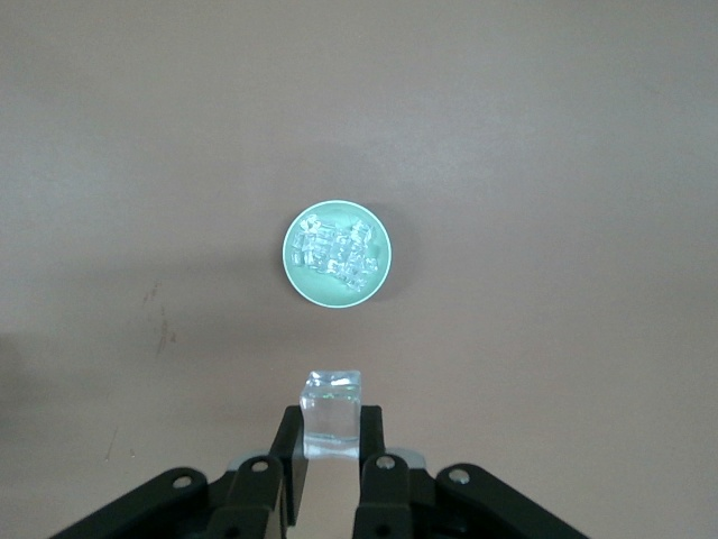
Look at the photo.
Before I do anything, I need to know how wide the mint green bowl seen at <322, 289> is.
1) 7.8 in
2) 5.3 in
2
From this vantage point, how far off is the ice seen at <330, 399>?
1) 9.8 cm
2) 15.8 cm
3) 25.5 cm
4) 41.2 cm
2
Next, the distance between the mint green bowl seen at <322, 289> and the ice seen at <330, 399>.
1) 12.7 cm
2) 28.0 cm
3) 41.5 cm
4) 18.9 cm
3
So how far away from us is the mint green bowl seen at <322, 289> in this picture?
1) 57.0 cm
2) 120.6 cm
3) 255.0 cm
1
